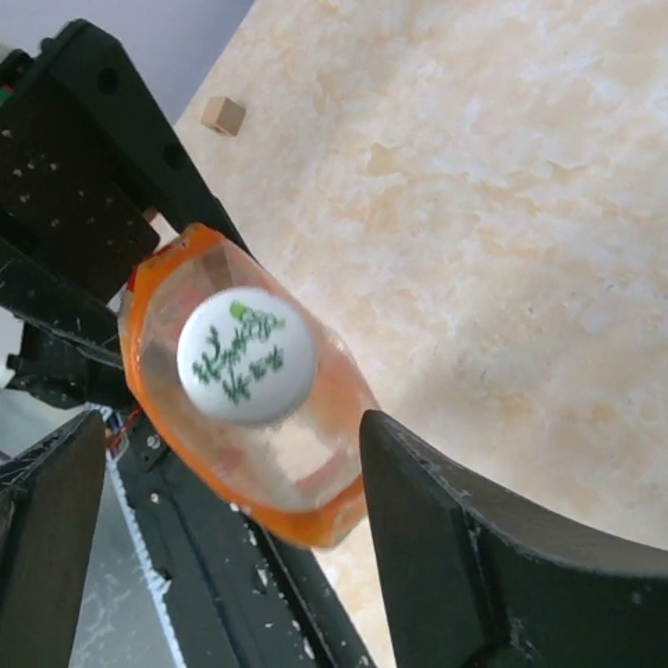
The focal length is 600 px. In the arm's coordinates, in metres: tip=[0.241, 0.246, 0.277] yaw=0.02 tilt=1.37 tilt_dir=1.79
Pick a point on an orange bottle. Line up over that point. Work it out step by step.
Orange bottle: at (247, 383)
Spot straight below the gripper: (294, 439)
Offset right in the image ≈ 0.021 m (as if seen from straight overhead; perspective puts the point's pixel left of the landing spot)
Offset up in the image ≈ 0.001 m
Image right, in the arm's axes = (cos(yaw), sin(yaw)) = (cos(0.02), sin(0.02)) = (1.000, 0.020)
Image up, in the arm's axes = (-sin(yaw), cos(yaw)) = (-0.020, 1.000)
Move = offset right × image right + offset up × image up = 0.021 × (1.000, 0.020) + 0.001 × (-0.020, 1.000) = (0.021, 0.001) m
Target = tip + move = (0.241, 0.246) + (0.021, 0.001) = (0.262, 0.247) m
Length of the move = √(0.021² + 0.001²) = 0.021 m
Lined up before the move (within 0.02 m)? 0.021 ≥ 0.02, so no
